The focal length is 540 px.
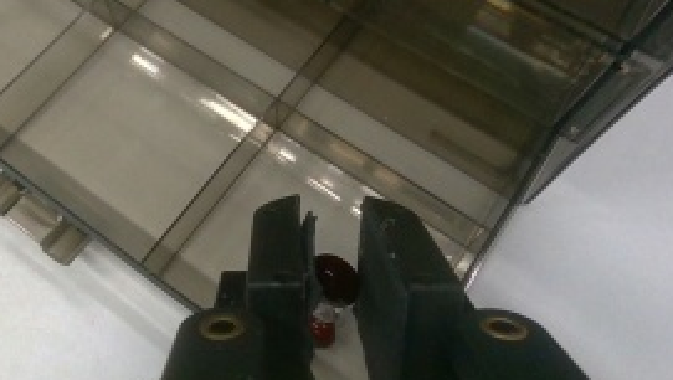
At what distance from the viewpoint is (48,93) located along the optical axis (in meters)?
0.18

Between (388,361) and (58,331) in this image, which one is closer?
(388,361)

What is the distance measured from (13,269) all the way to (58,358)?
32mm

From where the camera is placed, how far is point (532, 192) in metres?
0.17

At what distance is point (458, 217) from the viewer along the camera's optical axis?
0.18m

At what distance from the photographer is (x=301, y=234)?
0.273ft

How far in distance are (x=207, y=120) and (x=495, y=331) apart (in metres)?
0.14

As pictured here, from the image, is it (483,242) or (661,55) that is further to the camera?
(483,242)

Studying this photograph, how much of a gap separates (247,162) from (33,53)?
9.1 cm

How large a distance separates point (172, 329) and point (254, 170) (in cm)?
5.7

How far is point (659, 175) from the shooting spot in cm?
19.2

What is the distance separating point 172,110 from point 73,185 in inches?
1.63

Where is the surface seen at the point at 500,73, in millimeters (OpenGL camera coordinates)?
(41, 29, -144)

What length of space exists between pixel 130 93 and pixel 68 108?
2.2 cm

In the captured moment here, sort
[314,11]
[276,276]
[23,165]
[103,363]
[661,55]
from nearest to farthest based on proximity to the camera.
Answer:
[276,276]
[661,55]
[103,363]
[23,165]
[314,11]

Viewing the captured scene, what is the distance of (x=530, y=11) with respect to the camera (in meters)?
0.12

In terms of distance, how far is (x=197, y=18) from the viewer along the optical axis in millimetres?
198

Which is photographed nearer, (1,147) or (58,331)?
(58,331)

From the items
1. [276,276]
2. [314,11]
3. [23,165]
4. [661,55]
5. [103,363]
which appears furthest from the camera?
[314,11]

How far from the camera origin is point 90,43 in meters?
0.19

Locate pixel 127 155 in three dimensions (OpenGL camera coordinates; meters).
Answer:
(-0.070, 0.012, -0.174)

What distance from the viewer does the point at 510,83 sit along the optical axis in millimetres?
145

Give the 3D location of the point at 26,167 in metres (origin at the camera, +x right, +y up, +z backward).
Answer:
(-0.103, 0.008, -0.169)
